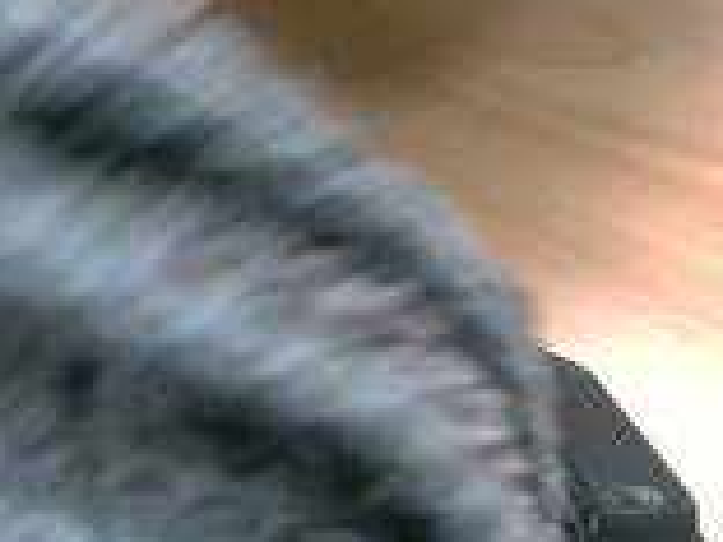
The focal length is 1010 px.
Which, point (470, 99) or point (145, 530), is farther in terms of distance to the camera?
point (470, 99)

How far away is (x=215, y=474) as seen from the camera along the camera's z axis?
2.70 inches

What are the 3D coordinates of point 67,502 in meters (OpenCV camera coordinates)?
(-0.020, 0.016, 0.067)

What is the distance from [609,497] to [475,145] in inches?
4.03

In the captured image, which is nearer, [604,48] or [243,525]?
[243,525]

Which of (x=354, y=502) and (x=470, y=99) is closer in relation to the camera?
(x=354, y=502)

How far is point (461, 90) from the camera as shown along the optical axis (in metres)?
0.175

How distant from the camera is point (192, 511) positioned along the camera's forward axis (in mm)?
68

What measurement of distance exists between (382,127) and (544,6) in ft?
0.117

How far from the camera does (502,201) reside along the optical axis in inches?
6.45

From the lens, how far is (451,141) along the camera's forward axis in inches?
6.71

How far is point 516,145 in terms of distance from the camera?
0.553 ft

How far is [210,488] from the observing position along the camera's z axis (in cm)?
6.8

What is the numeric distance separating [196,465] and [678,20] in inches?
5.36

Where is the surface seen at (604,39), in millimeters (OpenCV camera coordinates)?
(40, -38, 176)

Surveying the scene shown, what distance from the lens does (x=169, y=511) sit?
0.068m

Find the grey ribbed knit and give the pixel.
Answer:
(11,419)

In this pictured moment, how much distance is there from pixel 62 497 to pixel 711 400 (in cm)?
10.5
